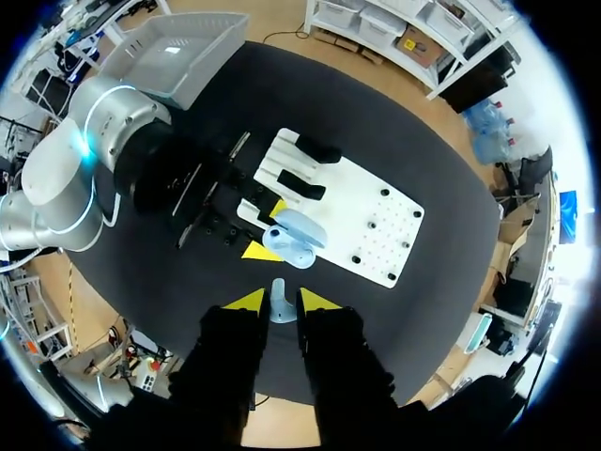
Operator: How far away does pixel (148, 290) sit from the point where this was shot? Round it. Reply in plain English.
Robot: Somewhere near 29 cm.
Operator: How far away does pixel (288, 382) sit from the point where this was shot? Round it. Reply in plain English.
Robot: Somewhere near 30 cm.
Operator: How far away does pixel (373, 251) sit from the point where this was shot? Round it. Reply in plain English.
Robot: Somewhere near 30 cm.
